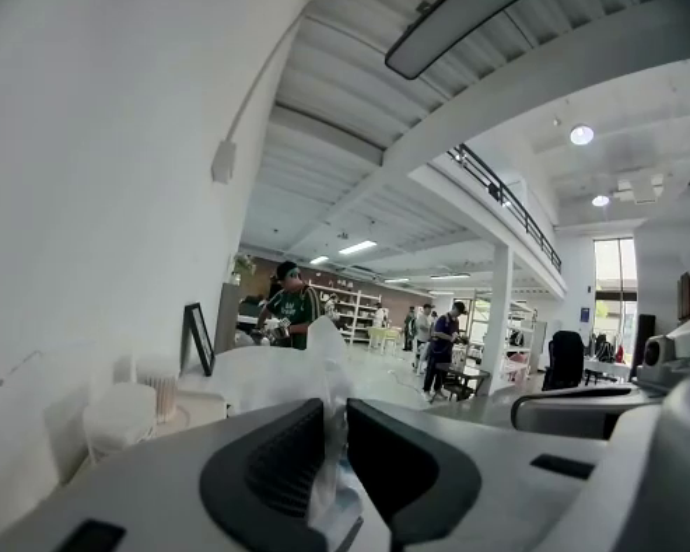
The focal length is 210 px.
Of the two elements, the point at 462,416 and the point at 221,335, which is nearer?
the point at 221,335

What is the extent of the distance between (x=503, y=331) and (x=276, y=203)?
417.7 centimetres

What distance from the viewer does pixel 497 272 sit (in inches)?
117.94

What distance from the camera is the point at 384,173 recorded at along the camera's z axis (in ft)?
6.587

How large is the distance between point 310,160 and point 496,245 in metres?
3.042

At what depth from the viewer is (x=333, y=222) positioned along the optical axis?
12.353 feet

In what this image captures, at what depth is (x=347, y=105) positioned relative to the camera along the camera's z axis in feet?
4.913

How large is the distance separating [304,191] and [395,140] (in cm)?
158.8

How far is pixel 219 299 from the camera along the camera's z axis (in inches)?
48.92

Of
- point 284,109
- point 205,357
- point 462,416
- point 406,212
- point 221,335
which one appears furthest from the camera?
point 406,212

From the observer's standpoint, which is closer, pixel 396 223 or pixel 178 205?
pixel 178 205

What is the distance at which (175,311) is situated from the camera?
0.392 meters

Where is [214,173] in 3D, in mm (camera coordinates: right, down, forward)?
(-326, -270, 463)

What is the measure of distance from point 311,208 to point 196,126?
3.372 metres

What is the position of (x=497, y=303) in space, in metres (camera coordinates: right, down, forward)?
(2.364, 0.378, 2.882)

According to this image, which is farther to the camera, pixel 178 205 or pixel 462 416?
pixel 462 416

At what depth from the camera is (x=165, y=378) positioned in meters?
0.184

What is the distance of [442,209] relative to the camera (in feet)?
8.070

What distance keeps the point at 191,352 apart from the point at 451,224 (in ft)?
11.994

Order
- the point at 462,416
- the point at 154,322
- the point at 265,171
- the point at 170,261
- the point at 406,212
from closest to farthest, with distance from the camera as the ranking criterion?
the point at 154,322 → the point at 170,261 → the point at 462,416 → the point at 265,171 → the point at 406,212

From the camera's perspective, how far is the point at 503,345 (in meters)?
2.716

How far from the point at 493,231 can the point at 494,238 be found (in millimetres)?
204

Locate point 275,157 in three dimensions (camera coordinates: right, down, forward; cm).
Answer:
(-79.9, -140.3, 226.7)
